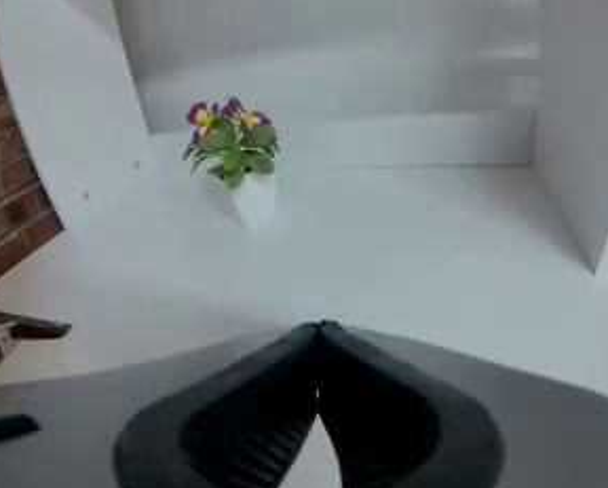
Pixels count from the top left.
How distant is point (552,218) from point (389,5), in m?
0.38 m

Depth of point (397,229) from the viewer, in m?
0.33 m

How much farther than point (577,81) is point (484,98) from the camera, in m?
0.22 m

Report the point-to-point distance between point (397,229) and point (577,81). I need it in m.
0.23 m

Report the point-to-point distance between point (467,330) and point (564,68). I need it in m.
0.27 m

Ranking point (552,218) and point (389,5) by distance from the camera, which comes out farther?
point (389,5)

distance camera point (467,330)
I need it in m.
0.22 m

